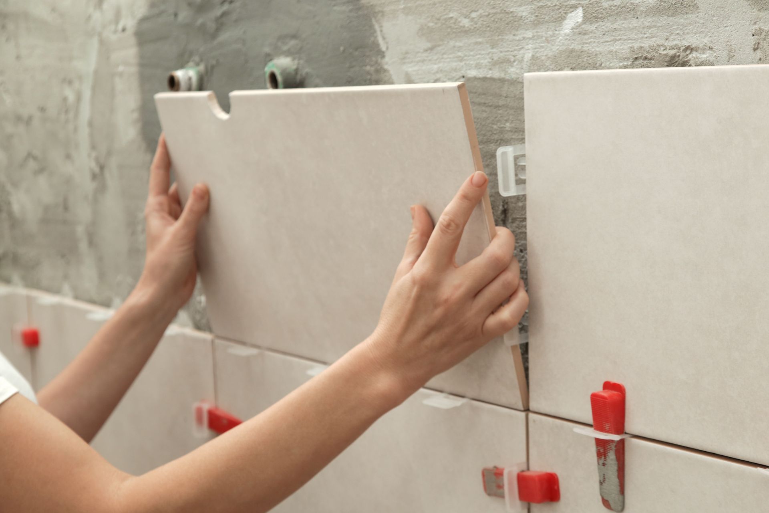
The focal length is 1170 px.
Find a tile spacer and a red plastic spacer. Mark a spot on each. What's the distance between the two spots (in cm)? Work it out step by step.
Tile spacer: at (511, 170), depth ≈ 88.9 cm
Red plastic spacer: at (609, 408), depth ≈ 85.6 cm
Difference in the image plane ≈ 18.9 cm
Depth difference = 88.9 - 85.6 = 3.3 cm
Straight-line distance = sqrt(difference in the image plane^2 + depth difference^2) = sqrt(18.9^2 + 3.3^2) = 19.2 cm
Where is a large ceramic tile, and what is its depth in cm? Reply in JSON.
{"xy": [337, 213], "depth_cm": 97.8}
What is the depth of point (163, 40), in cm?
121.4
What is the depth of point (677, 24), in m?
0.82
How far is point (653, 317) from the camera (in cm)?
83.3
